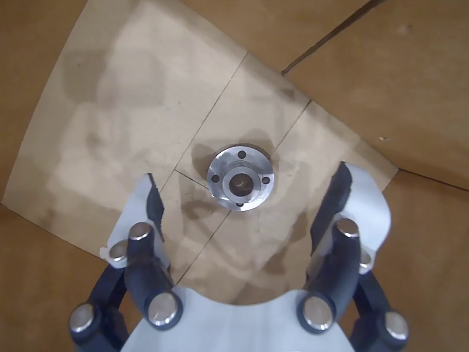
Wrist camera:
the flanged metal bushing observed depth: 6 inches
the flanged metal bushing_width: 2 inches
